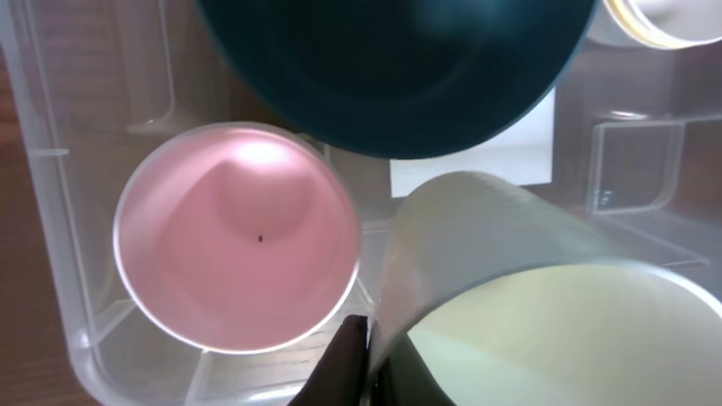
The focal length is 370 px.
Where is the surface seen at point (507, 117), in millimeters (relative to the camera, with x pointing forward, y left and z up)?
(160, -63, 38)

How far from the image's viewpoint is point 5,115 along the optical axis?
0.675ft

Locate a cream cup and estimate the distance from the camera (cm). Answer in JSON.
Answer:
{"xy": [542, 316], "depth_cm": 13.3}

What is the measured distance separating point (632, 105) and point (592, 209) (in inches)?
3.32

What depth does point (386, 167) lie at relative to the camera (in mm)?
250

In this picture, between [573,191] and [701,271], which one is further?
[701,271]

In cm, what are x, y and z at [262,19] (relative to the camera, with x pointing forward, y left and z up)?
(18.5, 5.1, 9.3)

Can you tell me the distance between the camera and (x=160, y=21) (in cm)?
21.1

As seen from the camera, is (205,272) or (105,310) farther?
(105,310)

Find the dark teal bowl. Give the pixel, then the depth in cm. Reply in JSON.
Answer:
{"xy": [394, 68], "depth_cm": 21.3}

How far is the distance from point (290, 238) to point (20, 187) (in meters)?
0.17

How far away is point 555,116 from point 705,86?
0.14 m

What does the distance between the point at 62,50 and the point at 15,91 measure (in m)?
0.04

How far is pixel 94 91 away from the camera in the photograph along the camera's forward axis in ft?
0.69

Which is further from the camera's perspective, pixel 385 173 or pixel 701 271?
pixel 701 271

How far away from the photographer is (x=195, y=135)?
0.381 feet

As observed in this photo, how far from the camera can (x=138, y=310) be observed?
240mm

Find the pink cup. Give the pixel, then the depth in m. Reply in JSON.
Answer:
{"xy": [237, 237], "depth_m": 0.194}

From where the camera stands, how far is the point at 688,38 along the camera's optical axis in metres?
0.21

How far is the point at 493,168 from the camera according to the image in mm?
262
